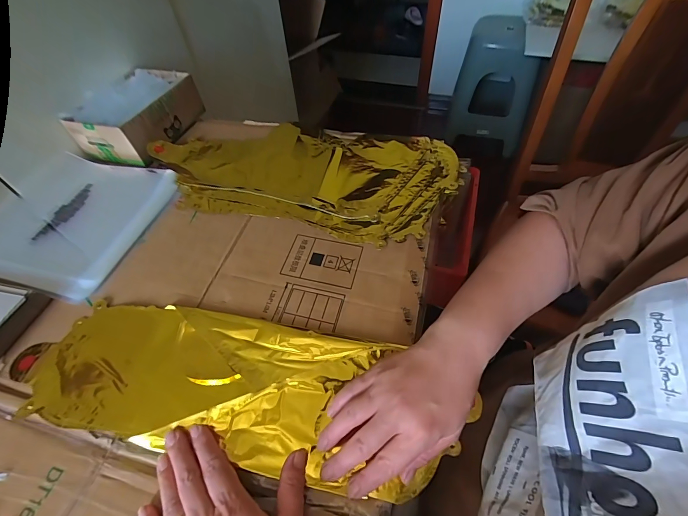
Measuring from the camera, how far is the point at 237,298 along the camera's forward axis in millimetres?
385

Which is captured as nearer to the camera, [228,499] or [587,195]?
[228,499]

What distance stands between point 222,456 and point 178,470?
0.119 ft

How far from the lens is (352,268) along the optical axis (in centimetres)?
40.9

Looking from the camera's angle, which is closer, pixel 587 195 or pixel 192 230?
pixel 587 195

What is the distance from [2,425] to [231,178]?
0.38 meters

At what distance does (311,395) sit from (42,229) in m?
0.45

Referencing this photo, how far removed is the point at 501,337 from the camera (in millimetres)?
299

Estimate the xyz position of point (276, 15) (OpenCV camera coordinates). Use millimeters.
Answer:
(-215, -769, 1049)

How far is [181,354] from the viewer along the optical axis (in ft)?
1.13

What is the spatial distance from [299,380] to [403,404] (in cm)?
11.3

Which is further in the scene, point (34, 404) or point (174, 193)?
point (174, 193)

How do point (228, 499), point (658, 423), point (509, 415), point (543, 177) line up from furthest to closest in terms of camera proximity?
point (543, 177) → point (509, 415) → point (228, 499) → point (658, 423)

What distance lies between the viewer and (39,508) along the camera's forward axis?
27.9cm

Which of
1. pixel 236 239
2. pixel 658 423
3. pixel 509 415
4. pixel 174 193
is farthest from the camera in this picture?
pixel 174 193

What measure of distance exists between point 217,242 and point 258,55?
1100 millimetres

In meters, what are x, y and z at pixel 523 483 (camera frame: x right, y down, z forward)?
(0.151, 0.190, 0.279)

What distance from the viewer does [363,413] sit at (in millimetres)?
268

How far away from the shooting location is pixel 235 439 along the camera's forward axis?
29.7 cm

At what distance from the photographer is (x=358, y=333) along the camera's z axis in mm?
357

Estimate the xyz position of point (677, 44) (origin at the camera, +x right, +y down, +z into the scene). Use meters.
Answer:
(0.744, -0.476, 0.740)

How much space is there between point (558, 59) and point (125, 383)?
1068mm

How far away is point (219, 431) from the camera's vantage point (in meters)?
0.30
